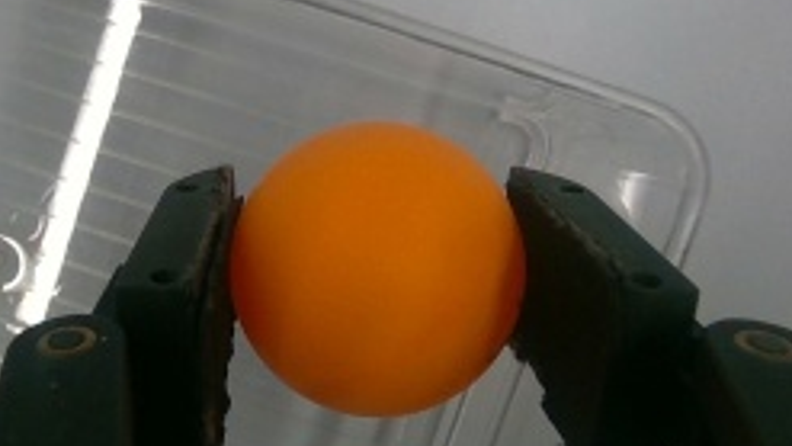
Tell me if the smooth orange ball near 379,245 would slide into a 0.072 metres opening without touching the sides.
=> yep
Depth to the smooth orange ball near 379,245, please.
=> 8.0 centimetres
